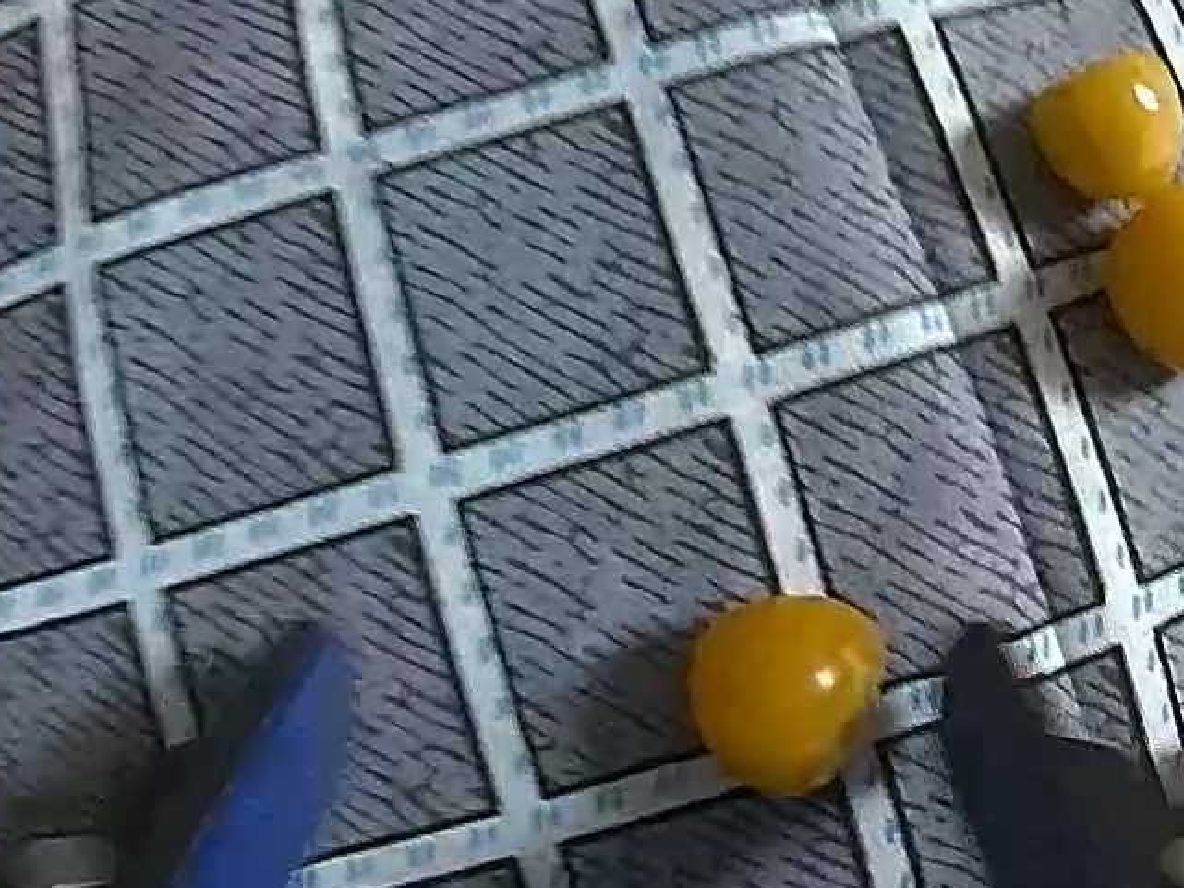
To tow the yellow cherry tomato seen at (784, 689) further from the centre of the photo, which side of it should the rope be tied to, left or right?

right

Which way should the yellow cherry tomato seen at (784, 689) be pushed to move it toward the nearest side edge of the photo, left or right?

right

